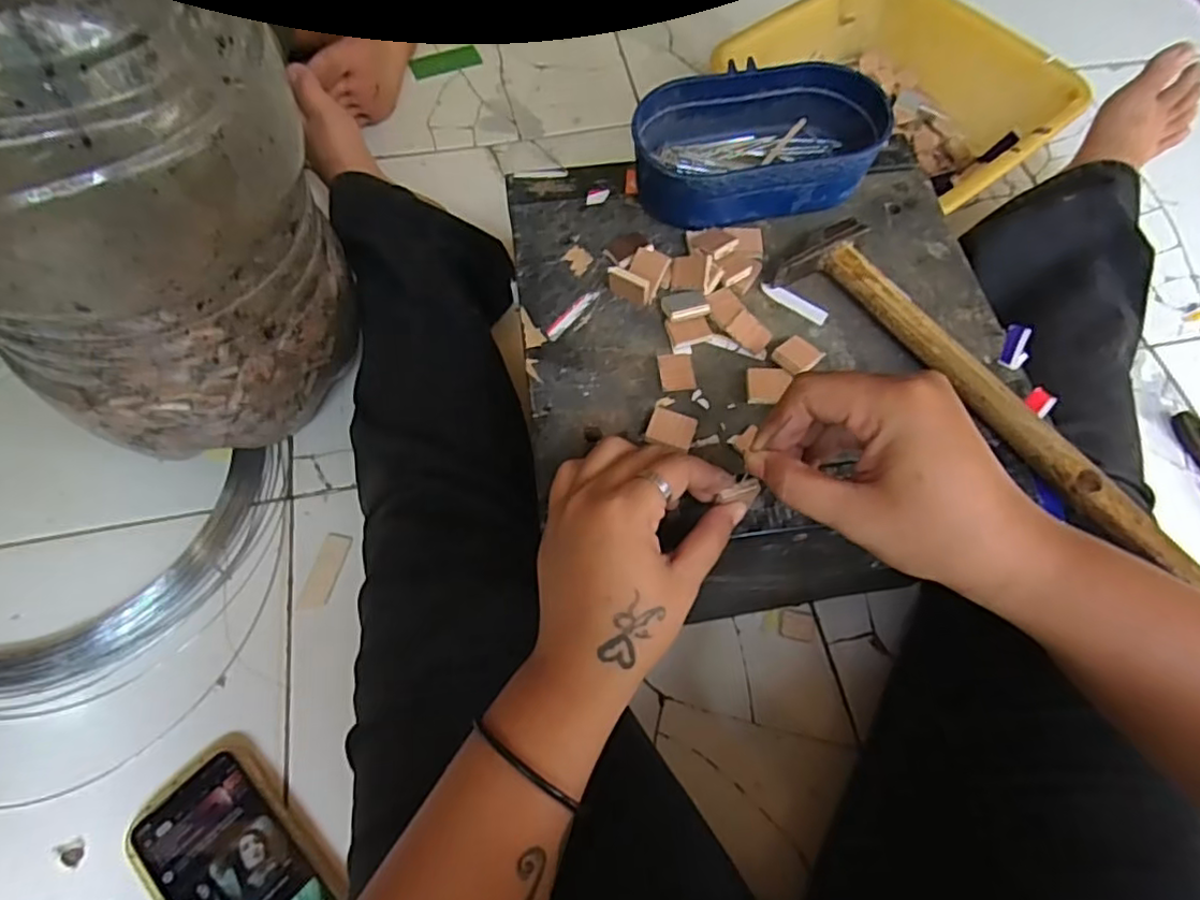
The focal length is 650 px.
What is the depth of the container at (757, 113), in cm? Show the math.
Endpoints: (634, 160), (894, 118)
Real size ≈ 16.6 cm
Size in the image = √((894 - 634)² + (160 - 118)²) = 263 px
Distance from the camera = focal length · real size / size in the image = 650 · 16.6 / 263 = 41.0 cm
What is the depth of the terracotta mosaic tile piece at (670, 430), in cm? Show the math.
Endpoints: (648, 421), (694, 437)
Real size ≈ 2.5 cm
Size in the image = √((694 - 648)² + (437 - 421)²) = 49 px
Distance from the camera = focal length · real size / size in the image = 650 · 2.5 / 49 = 33.2 cm
